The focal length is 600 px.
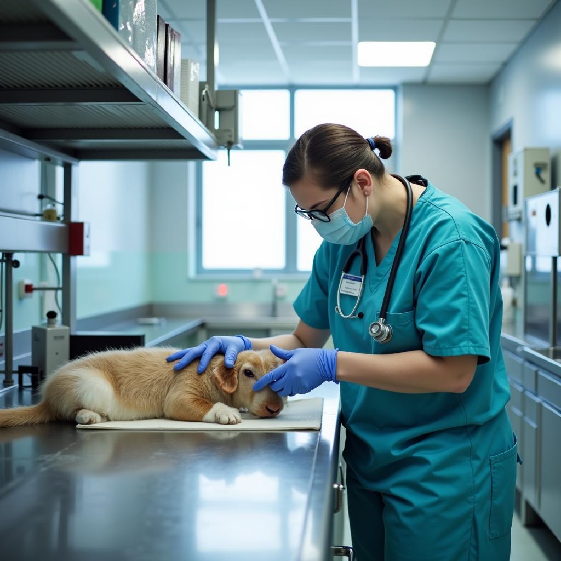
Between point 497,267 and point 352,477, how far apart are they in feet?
2.22

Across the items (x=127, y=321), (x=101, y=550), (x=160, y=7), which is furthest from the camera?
(x=127, y=321)

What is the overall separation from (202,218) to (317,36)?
2.28m

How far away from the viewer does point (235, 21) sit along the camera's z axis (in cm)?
409

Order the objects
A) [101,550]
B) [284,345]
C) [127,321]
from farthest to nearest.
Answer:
[127,321], [284,345], [101,550]

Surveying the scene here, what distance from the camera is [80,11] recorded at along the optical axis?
3.30 feet

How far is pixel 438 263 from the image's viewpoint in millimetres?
1338

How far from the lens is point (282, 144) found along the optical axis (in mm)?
5910

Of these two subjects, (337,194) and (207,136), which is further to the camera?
(207,136)

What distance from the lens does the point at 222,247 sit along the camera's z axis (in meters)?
6.05

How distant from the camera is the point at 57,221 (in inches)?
89.6

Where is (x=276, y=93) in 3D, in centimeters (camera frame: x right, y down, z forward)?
(-3, -181, 585)

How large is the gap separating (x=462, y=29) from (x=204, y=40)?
186 cm

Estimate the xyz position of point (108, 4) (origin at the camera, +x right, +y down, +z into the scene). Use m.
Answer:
(-0.37, -0.59, 1.29)

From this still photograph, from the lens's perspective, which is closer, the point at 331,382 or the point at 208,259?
the point at 331,382

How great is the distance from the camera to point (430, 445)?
1401 mm

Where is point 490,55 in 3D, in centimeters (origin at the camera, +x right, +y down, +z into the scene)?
(163, -175, 470)

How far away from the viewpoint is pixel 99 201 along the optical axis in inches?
171

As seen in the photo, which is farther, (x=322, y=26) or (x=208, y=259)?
(x=208, y=259)

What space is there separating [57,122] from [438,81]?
14.1 ft

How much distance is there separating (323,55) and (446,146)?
1484mm

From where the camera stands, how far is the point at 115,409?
4.91 ft

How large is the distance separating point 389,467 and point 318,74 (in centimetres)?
449
